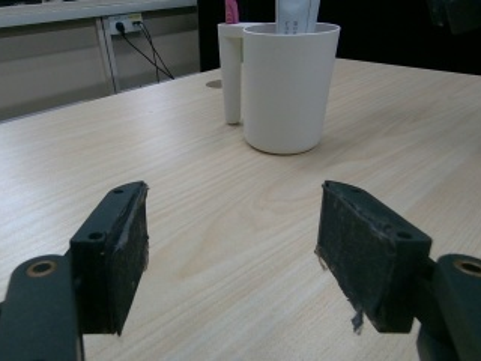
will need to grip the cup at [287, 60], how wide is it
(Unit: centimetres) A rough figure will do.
Roughly 7 centimetres
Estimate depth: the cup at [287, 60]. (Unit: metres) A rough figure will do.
Roughly 0.24 metres
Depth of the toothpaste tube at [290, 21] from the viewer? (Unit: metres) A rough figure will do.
Roughly 0.26 metres
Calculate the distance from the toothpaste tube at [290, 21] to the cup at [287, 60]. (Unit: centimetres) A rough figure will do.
Roughly 5 centimetres
